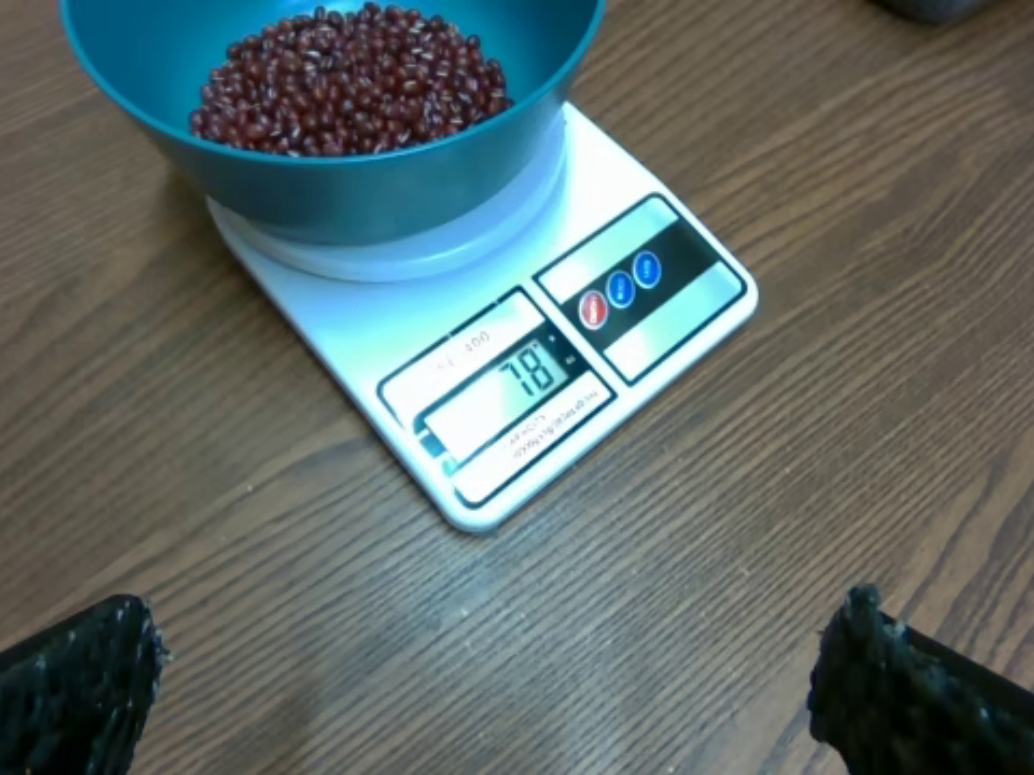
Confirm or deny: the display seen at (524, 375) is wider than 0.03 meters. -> No.
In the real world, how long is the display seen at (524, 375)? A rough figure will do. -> Best guess, 0.05 meters.
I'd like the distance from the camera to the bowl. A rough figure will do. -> Estimated at 0.20 meters.
